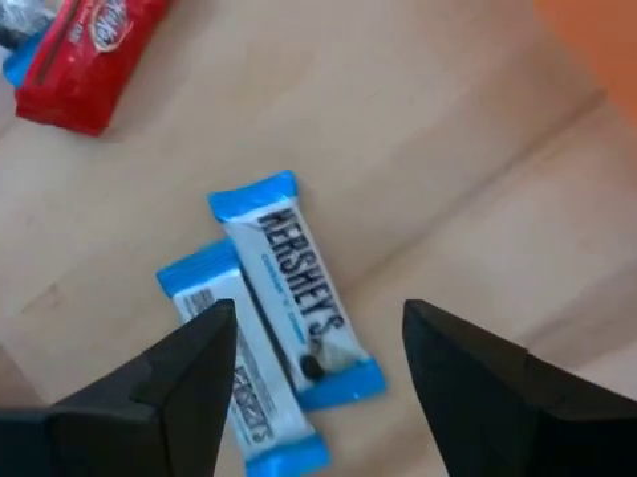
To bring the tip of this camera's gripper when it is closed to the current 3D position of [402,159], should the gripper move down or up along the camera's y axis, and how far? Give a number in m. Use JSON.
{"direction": "up", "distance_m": 0.050}

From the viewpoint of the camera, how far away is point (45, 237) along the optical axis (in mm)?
173

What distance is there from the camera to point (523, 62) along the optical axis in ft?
0.55

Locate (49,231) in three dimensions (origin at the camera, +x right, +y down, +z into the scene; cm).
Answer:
(-11.4, -0.3, 17.3)

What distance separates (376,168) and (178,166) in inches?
3.12

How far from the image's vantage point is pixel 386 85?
0.553 ft

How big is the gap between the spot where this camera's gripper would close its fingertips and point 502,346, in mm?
44

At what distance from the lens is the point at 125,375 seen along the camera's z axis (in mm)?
65

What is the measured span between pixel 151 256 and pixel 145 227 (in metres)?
0.01

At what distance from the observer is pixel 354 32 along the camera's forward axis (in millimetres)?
169

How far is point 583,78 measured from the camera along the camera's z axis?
0.17m

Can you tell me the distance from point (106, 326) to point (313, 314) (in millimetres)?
88

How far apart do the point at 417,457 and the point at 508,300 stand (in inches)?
2.81

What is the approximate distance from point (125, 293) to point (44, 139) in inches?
2.91

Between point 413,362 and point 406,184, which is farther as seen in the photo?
point 406,184

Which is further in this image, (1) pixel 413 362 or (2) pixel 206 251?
(2) pixel 206 251

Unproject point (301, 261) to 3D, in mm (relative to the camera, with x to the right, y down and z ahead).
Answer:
(-7, 9, 161)

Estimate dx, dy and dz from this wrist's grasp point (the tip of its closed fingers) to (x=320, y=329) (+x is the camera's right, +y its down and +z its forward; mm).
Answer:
(0, 15, 55)

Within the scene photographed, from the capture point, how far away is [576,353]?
0.555ft

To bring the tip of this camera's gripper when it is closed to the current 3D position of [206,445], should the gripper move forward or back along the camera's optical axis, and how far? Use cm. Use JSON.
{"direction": "back", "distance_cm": 3.1}

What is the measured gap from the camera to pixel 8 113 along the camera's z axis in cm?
17.2

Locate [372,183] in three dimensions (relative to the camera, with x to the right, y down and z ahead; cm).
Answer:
(2.0, -2.1, 16.9)

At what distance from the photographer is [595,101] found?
16.7 cm

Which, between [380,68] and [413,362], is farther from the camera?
[380,68]

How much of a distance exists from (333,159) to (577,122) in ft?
0.30
